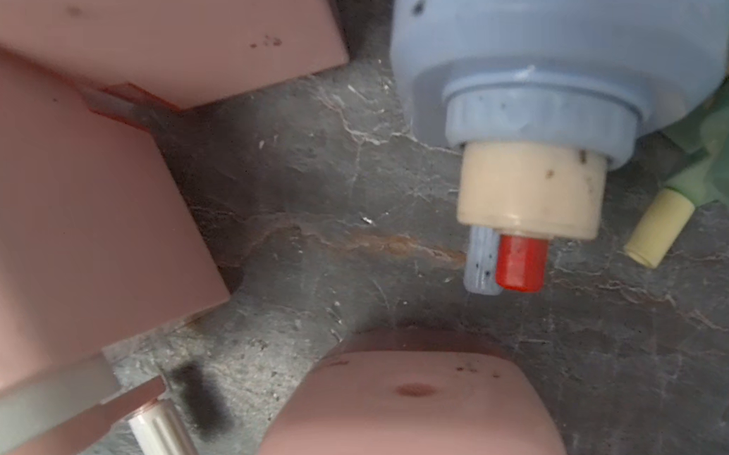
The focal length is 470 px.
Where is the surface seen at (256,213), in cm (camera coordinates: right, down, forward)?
(-3.1, -0.3, 15.3)

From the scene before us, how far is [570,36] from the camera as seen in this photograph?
2.36 inches

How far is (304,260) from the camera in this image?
0.496 feet

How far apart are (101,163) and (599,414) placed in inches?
5.91

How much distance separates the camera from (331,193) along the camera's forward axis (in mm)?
151

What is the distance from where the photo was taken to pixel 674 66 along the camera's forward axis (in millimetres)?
62

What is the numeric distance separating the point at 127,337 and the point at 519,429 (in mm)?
76

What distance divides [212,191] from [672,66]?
0.421 ft

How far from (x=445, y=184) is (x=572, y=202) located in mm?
75

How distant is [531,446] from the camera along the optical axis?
6.8cm

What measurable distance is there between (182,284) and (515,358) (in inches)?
3.80

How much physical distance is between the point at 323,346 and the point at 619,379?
9.5cm

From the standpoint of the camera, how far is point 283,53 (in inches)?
5.01

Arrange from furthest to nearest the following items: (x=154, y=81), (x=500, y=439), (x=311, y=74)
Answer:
1. (x=311, y=74)
2. (x=154, y=81)
3. (x=500, y=439)

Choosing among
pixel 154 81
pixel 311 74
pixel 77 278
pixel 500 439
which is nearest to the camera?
pixel 500 439

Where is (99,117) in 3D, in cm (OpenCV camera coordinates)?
(-6.0, -2.3, 12.6)

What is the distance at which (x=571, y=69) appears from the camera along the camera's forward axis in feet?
0.211

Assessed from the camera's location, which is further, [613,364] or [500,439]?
[613,364]

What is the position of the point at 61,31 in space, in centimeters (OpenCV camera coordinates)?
(-5.2, -3.2, 9.8)

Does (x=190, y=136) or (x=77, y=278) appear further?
(x=190, y=136)

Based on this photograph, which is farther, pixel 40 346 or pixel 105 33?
pixel 105 33

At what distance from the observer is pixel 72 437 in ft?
0.303

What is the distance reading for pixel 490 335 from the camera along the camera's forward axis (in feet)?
0.469
